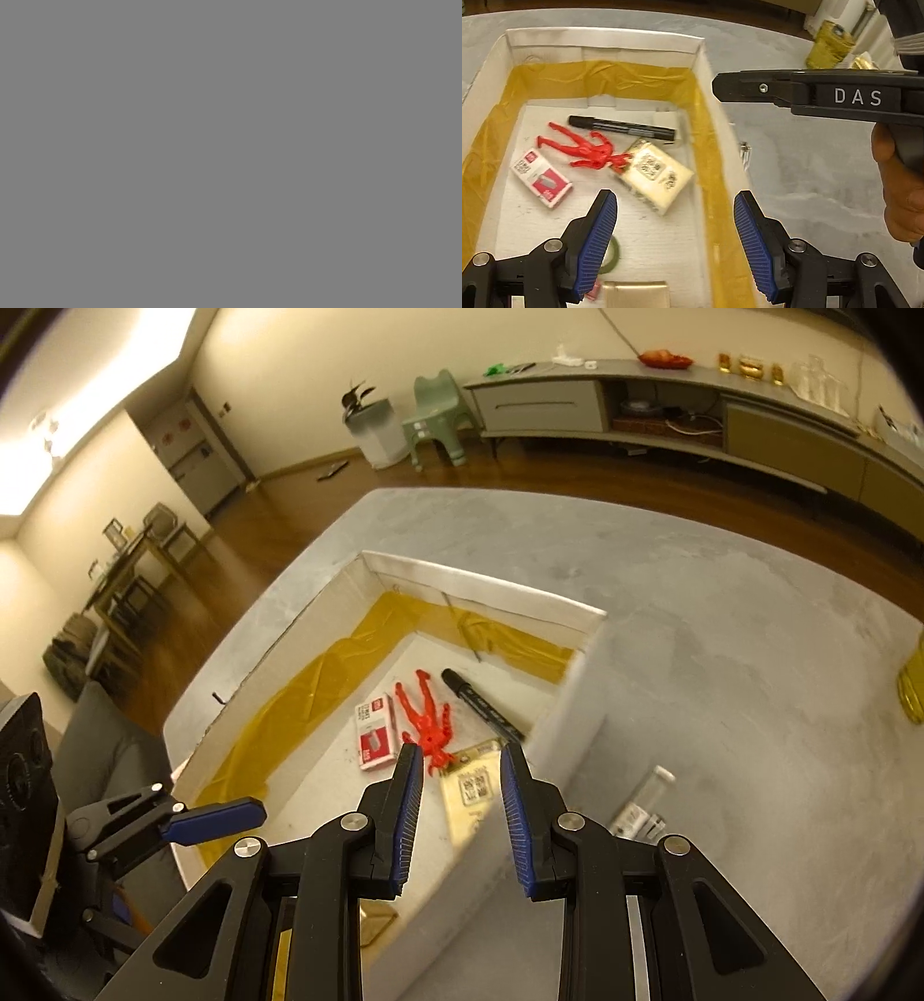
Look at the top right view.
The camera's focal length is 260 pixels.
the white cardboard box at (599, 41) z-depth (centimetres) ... 25
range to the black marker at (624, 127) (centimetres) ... 29
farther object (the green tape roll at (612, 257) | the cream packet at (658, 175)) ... cream packet
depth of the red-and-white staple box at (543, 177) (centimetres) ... 25
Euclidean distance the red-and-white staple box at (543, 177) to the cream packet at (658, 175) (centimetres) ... 12
